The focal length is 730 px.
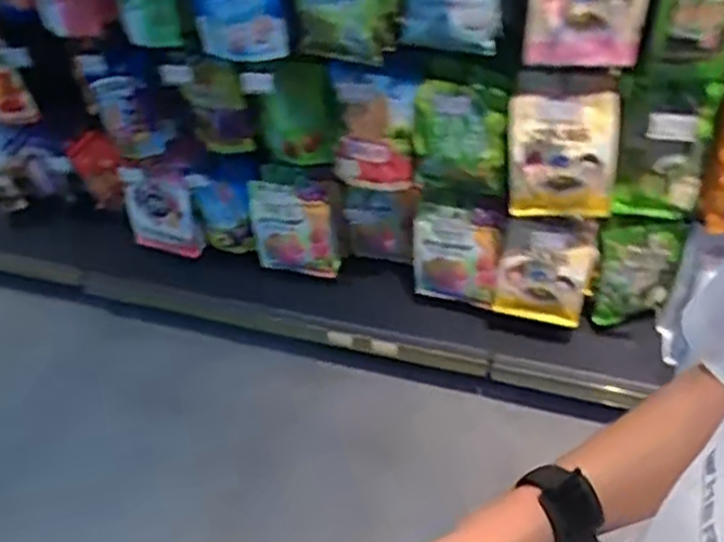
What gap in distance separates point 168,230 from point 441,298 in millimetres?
743

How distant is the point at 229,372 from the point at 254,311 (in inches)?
7.52

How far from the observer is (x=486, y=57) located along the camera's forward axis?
4.416ft

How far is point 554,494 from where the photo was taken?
17.22 inches

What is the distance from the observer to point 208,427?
1.980 meters

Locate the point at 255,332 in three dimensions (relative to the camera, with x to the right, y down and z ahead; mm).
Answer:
(-286, 164, 1961)

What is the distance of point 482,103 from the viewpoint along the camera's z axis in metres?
1.390

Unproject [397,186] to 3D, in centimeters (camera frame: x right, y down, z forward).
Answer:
(7.9, -18.8, 163.4)

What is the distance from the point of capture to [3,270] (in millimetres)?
2218

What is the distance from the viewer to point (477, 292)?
1.747 meters

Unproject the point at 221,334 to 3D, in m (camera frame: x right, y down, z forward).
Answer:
(-0.384, 0.173, 2.001)

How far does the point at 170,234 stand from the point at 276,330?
0.385m

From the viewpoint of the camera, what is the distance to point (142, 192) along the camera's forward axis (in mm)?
1834

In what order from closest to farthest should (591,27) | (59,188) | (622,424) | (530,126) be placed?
(622,424) → (591,27) → (530,126) → (59,188)

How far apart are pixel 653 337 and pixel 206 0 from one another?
1240 millimetres

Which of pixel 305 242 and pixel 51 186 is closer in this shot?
pixel 305 242

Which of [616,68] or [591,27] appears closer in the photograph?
[591,27]

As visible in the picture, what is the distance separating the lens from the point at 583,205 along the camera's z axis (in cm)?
140.7

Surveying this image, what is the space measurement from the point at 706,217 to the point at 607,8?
0.492m

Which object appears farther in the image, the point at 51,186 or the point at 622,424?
the point at 51,186

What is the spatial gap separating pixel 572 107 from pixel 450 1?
0.289m

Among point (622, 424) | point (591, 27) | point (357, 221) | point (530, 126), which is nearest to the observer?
point (622, 424)

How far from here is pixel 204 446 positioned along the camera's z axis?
1.968 metres
